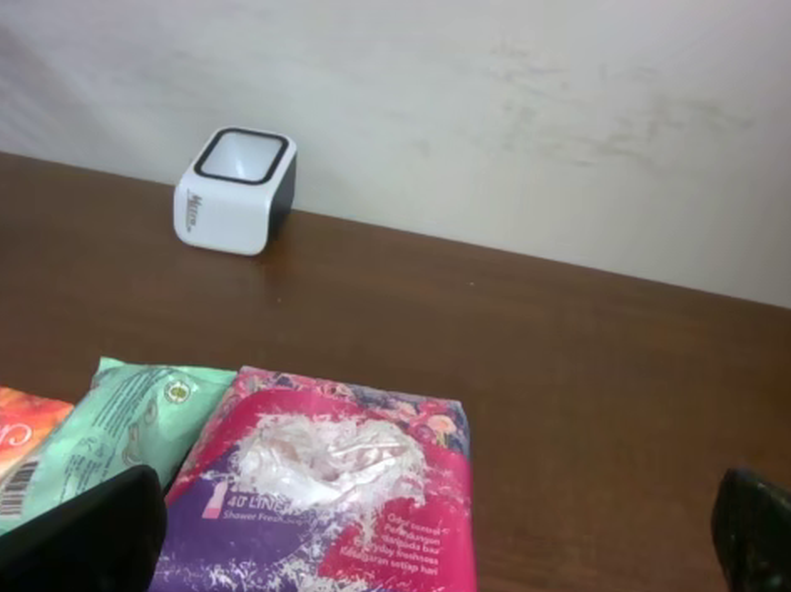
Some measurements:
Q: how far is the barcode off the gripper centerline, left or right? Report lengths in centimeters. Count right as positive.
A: -18.2
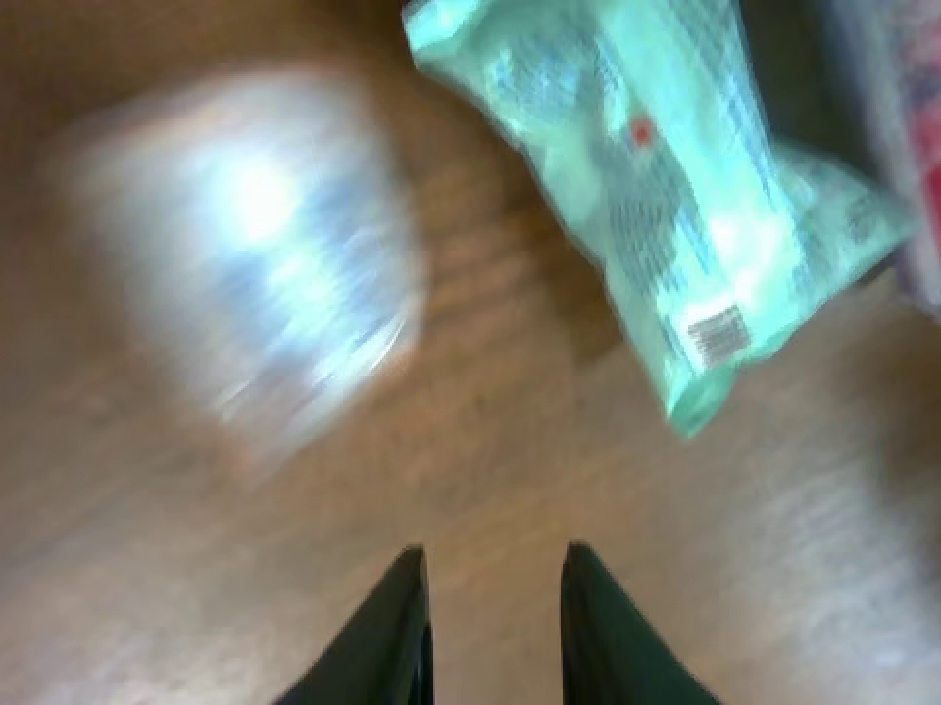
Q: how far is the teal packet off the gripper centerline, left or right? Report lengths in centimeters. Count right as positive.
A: 4.9
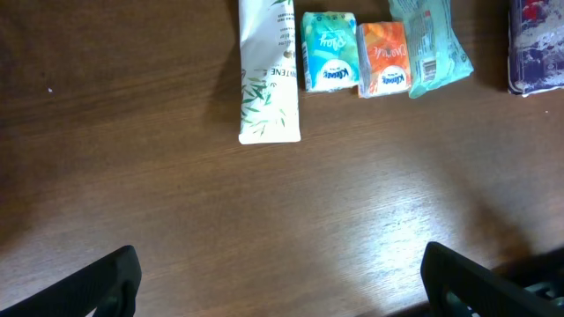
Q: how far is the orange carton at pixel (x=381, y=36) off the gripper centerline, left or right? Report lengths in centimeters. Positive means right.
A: 10.2
